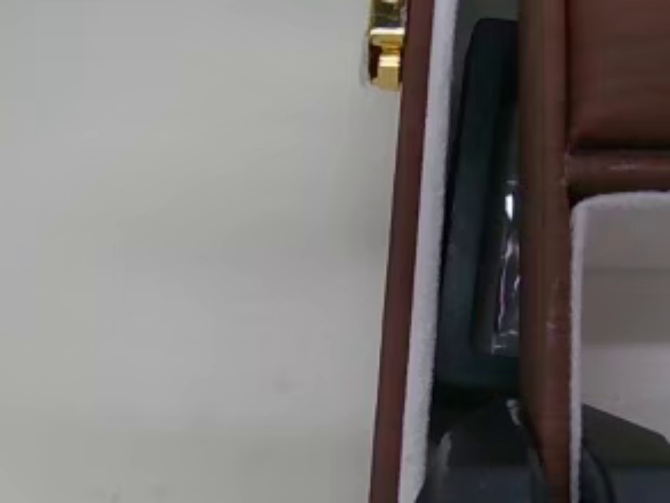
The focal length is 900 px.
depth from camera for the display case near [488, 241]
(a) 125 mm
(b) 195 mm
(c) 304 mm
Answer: a
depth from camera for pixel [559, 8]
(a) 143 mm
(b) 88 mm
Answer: b
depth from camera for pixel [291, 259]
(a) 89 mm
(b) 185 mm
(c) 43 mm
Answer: b
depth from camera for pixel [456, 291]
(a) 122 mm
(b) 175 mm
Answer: a
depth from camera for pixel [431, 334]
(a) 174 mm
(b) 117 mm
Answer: b
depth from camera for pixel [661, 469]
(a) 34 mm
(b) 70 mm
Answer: b
